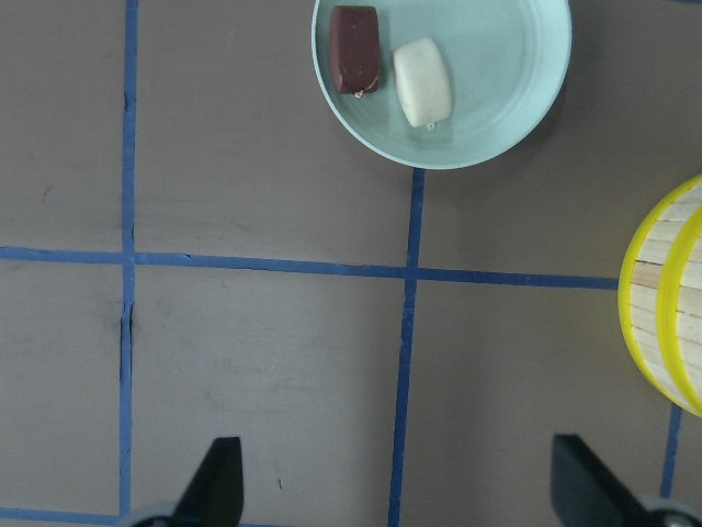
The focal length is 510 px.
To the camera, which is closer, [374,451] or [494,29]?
[494,29]

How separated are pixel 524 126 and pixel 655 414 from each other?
0.277 meters

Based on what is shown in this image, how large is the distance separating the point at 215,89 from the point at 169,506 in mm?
363

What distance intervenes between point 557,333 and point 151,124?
385 millimetres

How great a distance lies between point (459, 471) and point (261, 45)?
0.401m

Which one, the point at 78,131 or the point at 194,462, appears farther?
the point at 194,462

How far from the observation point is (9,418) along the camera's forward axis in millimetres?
446

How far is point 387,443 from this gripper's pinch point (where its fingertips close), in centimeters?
30.4

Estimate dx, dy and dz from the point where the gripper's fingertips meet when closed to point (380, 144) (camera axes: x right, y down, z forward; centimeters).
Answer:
(0.7, -15.2, 23.9)

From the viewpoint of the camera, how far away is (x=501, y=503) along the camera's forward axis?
45.2cm

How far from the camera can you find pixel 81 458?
44.9cm

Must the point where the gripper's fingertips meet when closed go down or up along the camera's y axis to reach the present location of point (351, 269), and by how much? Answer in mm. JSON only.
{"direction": "up", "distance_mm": 53}

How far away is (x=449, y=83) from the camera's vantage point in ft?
1.328

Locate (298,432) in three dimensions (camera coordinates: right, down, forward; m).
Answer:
(-0.050, 0.149, 0.446)

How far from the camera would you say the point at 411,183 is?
425mm

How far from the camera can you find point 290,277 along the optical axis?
433 mm

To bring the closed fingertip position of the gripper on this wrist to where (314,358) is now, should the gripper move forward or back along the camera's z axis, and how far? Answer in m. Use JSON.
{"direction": "forward", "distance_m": 0.279}

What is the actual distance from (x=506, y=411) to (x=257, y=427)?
8.61 inches

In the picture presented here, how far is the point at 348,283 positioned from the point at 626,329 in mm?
224

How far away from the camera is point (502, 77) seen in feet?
1.350

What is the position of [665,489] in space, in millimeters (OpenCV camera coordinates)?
(276, 202, 450)

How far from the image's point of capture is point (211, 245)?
43.1cm

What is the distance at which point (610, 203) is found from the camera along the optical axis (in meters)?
0.425

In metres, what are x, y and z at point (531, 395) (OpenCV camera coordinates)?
(0.153, 0.116, 0.442)
